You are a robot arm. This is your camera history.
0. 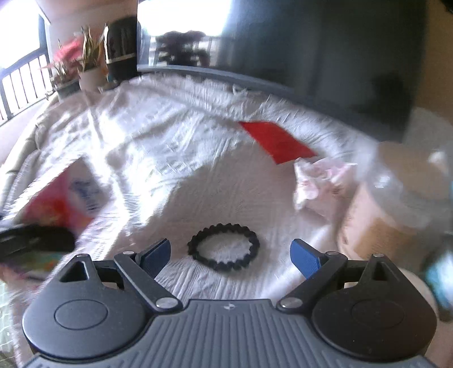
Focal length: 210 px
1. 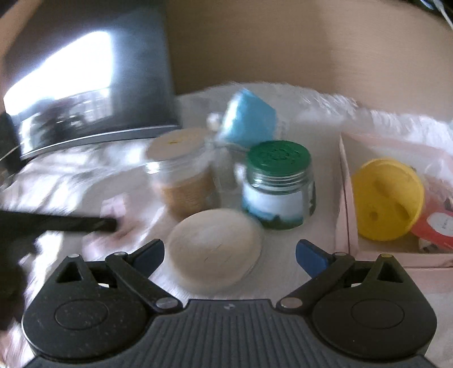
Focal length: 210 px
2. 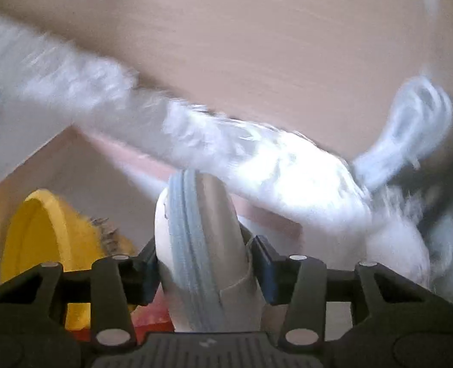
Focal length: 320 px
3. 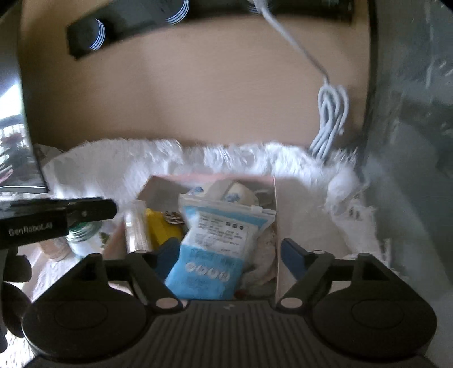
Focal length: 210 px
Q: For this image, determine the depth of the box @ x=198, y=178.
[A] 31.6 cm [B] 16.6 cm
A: [A] 31.6 cm
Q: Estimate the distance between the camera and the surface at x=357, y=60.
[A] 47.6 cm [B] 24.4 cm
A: [B] 24.4 cm
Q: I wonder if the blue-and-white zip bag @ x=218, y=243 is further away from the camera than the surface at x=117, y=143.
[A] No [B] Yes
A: [A] No
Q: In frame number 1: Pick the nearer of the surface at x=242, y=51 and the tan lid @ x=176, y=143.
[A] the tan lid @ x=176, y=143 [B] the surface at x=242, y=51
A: [A] the tan lid @ x=176, y=143
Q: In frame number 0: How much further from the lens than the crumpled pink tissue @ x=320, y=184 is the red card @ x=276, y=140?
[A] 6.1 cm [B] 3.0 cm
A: [A] 6.1 cm
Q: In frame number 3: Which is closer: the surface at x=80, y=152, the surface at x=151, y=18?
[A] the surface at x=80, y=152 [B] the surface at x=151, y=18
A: [B] the surface at x=151, y=18
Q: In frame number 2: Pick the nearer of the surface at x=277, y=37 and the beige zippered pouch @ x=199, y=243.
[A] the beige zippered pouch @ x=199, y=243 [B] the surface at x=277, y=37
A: [A] the beige zippered pouch @ x=199, y=243
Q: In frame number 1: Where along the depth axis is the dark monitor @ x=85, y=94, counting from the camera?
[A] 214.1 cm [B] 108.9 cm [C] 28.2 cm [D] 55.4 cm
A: [C] 28.2 cm
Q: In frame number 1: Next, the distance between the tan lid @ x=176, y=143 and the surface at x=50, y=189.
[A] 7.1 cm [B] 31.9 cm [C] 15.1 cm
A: [B] 31.9 cm
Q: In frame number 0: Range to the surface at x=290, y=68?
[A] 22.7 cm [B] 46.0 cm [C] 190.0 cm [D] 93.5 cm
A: [A] 22.7 cm
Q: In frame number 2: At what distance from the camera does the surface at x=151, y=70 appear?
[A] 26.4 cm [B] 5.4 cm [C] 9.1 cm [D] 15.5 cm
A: [A] 26.4 cm
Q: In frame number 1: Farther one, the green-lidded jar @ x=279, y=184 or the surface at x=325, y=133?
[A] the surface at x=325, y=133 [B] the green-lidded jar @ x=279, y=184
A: [A] the surface at x=325, y=133
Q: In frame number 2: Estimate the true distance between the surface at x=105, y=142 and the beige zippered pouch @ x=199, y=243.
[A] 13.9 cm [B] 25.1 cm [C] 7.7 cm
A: [A] 13.9 cm
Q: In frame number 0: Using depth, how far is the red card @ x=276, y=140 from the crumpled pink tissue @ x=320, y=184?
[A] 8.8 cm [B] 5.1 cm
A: [A] 8.8 cm
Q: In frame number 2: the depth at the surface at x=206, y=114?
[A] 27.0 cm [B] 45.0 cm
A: [A] 27.0 cm
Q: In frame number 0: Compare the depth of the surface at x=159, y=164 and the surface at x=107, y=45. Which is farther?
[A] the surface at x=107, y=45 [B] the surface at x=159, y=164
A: [A] the surface at x=107, y=45
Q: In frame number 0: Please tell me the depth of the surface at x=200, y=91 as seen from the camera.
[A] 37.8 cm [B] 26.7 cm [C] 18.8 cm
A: [A] 37.8 cm
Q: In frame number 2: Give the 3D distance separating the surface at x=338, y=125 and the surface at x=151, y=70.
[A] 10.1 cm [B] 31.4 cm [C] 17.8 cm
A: [C] 17.8 cm
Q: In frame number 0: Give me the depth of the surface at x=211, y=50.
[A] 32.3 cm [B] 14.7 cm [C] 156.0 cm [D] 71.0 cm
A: [A] 32.3 cm
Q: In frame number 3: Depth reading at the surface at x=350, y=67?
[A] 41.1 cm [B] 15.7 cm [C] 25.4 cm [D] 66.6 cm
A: [C] 25.4 cm
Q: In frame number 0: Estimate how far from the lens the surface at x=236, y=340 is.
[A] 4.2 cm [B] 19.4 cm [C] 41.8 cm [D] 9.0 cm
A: [A] 4.2 cm
